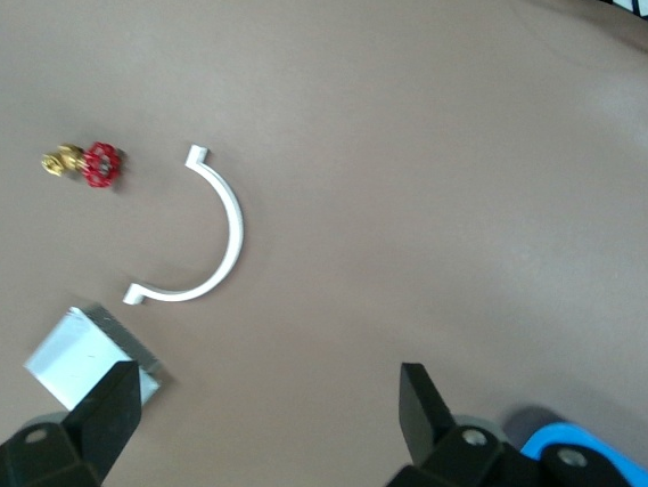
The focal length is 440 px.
Query: Left of the end effector or right of it, where's the white curved bracket seen at (138, 291)?
Result: Left
Query: Tell me whether the jaws would still fall short of the white curved bracket seen at (138, 291) once pushed 0.8 meters along their axis. Write 1 for yes and 0 for no.
Result: 0
